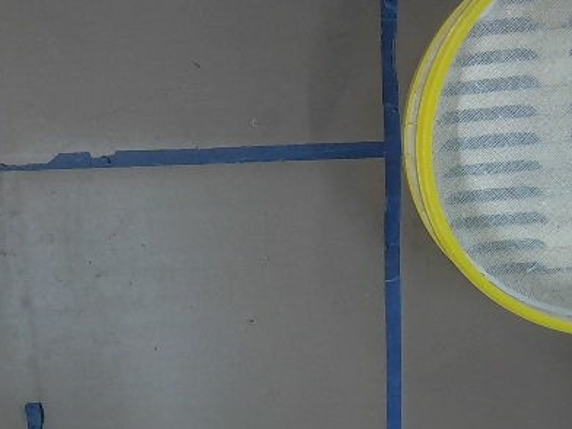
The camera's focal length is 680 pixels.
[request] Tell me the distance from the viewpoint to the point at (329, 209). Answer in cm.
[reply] ~43.2 centimetres.
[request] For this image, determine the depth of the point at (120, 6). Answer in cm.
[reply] ~41.9 centimetres.
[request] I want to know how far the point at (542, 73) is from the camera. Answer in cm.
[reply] ~38.9 centimetres.
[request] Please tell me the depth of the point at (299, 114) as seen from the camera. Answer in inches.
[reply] ~16.7 inches.
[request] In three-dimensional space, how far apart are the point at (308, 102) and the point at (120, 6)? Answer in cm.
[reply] ~12.8 centimetres.
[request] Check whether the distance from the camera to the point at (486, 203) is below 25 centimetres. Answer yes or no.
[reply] No.
